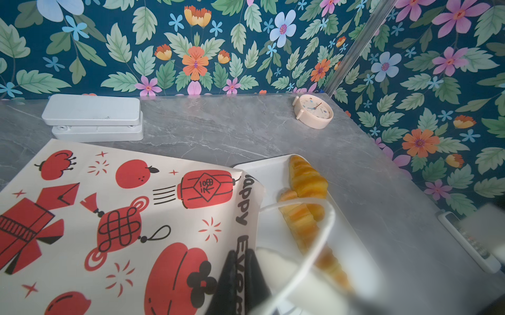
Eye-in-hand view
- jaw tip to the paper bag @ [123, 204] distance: 140 millimetres
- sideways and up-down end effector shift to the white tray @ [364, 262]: 240 millimetres right; 234 millimetres down
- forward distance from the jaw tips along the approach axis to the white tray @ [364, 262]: 158 millimetres
